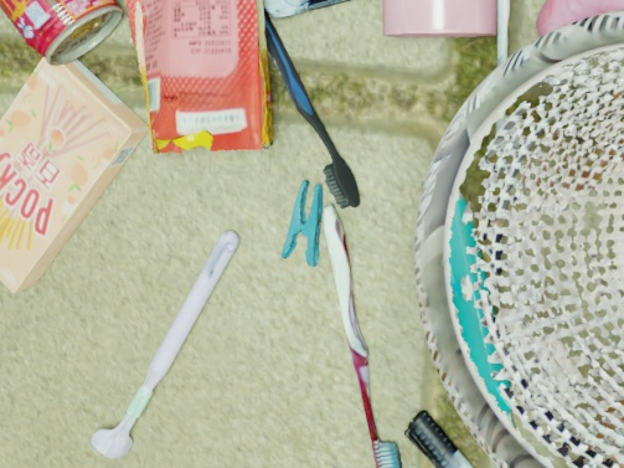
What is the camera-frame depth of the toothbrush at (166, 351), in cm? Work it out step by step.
Opposite edges: (239, 236), (101, 456)
Physical span across the line of sight ~ 17.6 cm
Apparent span = sqrt((239 - 101)**2 + (456 - 236)**2) = 260 px
Focal length ~ 1140 px
Depth = focal length * physical span / apparent span = 1140 * 17.6 / 260 = 77.2 cm
